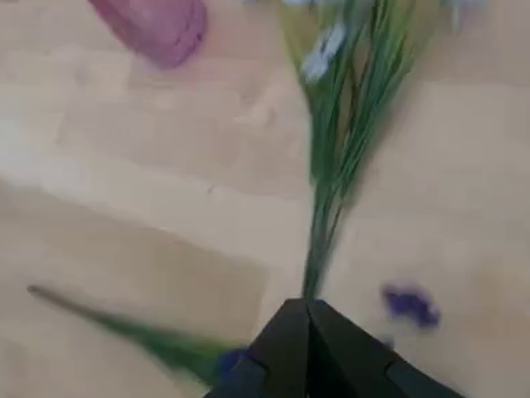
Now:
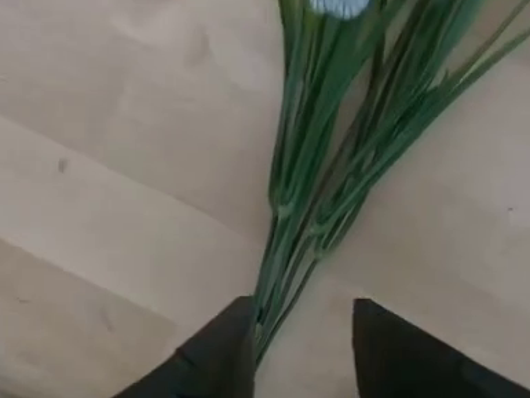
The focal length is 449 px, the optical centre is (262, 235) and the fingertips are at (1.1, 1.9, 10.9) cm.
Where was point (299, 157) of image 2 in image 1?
[321, 153]
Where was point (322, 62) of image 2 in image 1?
[323, 106]
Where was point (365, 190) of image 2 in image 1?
[358, 155]
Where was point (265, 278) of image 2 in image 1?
[315, 222]
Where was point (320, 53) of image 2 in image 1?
[319, 98]
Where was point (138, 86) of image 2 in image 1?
[245, 145]
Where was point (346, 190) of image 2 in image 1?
[347, 158]
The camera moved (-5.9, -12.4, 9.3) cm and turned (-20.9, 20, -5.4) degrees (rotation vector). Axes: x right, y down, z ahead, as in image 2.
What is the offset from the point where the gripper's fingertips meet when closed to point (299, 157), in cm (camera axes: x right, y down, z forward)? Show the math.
Same point in image 1: (321, 153)
Lens distortion: small
Corrected for the turn = (321, 153) rotated by (20.9, -20, 5.4) degrees = (175, -42)
Shift in y = -42 - 157 = -199 px
Pixels from centre = -42 - 235 = -277 px
Depth = (focal length * move down - pixels from centre * move ahead) / shift = (449 * (-12.4) - (-277) * 9.3) / (-199) = (-5567.6 - (-2576.1)) / (-199) = -2991.5 / (-199) = 15.0 cm
Right of the camera = (x - centre x) * depth / focal length = (299 - 262) * 15.0 / 449 = 1.2 cm
Down from the camera = (y - centre y) * depth / focal length = (157 - 235) * 15.0 / 449 = -2.6 cm
Offset = (right, down, depth) - fingertips = (1.2, -2.6, 15.0) - (1.1, 1.9, 10.9) = (0.1, -4.5, 4.1) cm
Between the fingers? no
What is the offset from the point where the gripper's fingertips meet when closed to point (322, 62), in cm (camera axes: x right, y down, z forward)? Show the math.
Same point in image 1: (323, 106)
Lens distortion: small
Corrected for the turn = (323, 106) rotated by (20.9, -20, 5.4) degrees = (183, -106)
Shift in y = -106 - 62 = -168 px
Pixels from centre = -106 - 235 = -341 px
Depth = (focal length * move down - pixels from centre * move ahead) / shift = (449 * (-12.4) - (-341) * 9.3) / (-168) = (-5567.6 - (-3171.3)) / (-168) = -2396.3 / (-168) = 14.3 cm
Right of the camera = (x - centre x) * depth / focal length = (322 - 262) * 14.3 / 449 = 1.9 cm
Down from the camera = (y - centre y) * depth / focal length = (62 - 235) * 14.3 / 449 = -5.5 cm
Offset = (right, down, depth) - fingertips = (1.9, -5.5, 14.3) - (1.1, 1.9, 10.9) = (0.8, -7.4, 3.4) cm
Between the fingers? no
